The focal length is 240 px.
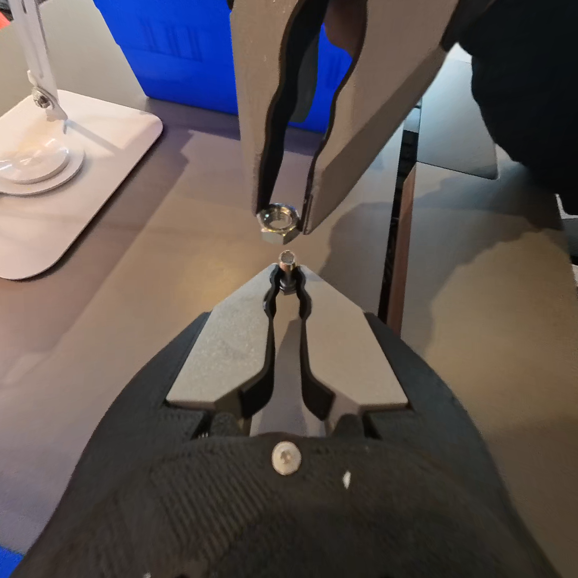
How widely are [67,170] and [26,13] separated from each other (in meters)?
0.111

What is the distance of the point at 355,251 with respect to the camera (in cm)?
23.0

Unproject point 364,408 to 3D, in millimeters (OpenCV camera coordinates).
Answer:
(20, 31, 63)

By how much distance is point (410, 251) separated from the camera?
233mm

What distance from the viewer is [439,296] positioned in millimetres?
215

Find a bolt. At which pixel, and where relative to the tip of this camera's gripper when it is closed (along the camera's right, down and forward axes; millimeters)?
(287,260), offset (0, 0, -25)

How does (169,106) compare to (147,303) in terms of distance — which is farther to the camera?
(169,106)

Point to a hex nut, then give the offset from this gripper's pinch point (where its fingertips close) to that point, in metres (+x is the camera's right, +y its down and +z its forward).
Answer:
(277,222), offset (-0.004, -0.014, -0.049)

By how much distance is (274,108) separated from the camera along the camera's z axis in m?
0.082

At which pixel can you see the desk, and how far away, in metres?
(150, 281), 0.205 metres

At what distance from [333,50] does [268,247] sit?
0.594 ft

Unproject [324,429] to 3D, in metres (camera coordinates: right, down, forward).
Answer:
(0.025, 0.098, 0.169)

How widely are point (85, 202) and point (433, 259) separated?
0.334 m

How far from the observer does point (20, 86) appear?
0.296 meters

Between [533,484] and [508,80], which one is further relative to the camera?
[508,80]

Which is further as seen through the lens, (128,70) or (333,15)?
(128,70)

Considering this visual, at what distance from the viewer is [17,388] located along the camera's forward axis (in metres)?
0.167

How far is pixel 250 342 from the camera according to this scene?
0.269ft

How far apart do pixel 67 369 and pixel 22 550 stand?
0.096 metres

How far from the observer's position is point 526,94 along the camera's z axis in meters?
0.190
